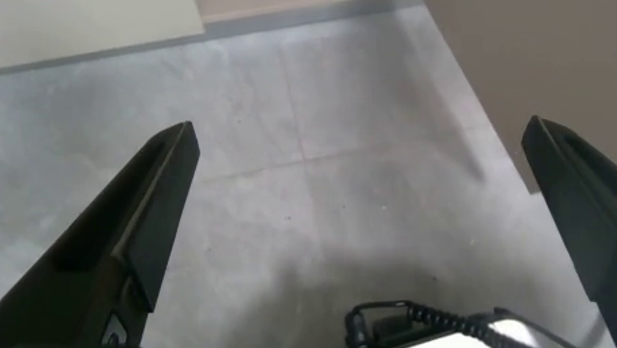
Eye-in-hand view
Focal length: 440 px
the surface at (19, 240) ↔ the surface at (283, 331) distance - 45.9 centimeters.
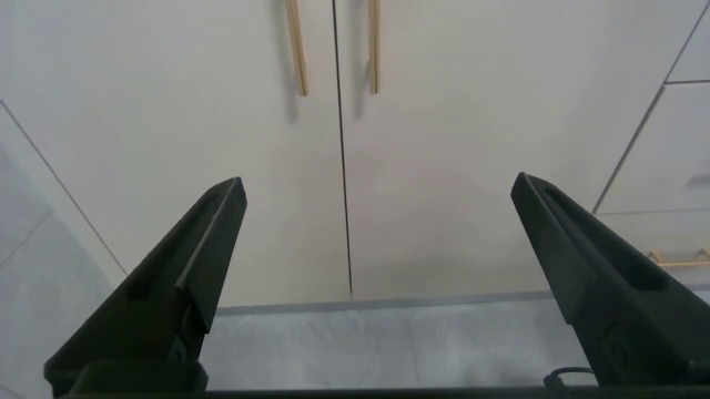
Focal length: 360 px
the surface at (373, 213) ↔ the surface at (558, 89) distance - 28.3 centimeters.
